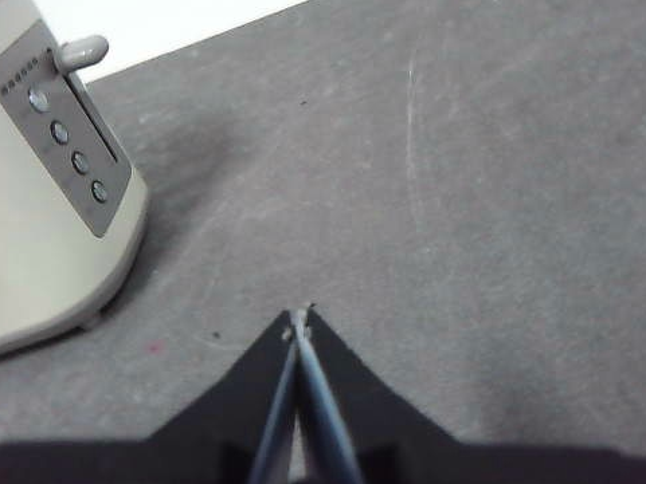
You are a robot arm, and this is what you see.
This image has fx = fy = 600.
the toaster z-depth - 311 mm
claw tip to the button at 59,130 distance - 269 mm
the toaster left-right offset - left: 150 mm
